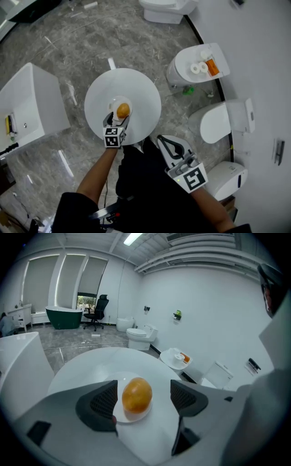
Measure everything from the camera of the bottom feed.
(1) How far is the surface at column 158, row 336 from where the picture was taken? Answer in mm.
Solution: 1840 millimeters.
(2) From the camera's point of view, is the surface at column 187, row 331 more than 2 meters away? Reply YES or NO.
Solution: NO
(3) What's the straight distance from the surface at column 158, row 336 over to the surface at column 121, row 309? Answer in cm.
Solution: Approximately 199.5 centimeters.
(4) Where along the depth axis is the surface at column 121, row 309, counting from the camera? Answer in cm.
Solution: Looks like 253.9 centimeters.
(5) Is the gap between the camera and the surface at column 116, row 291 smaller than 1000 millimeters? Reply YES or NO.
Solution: NO
